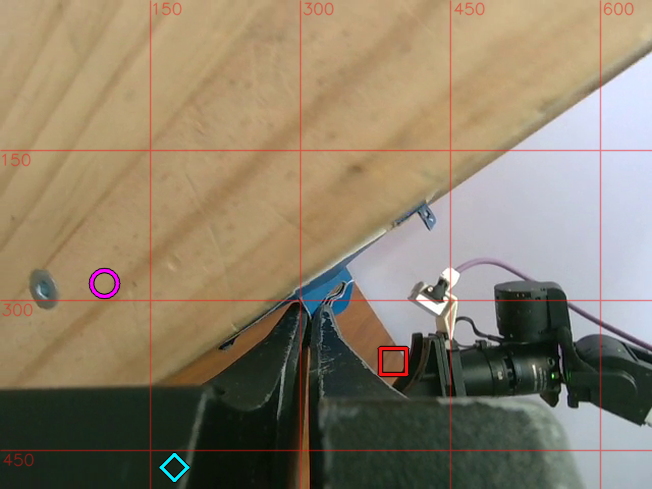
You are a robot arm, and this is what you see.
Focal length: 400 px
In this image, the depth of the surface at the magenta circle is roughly 9 cm.
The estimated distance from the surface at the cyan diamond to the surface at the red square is 69 cm.
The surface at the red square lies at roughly 69 cm from the camera.
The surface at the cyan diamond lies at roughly 3 cm from the camera.
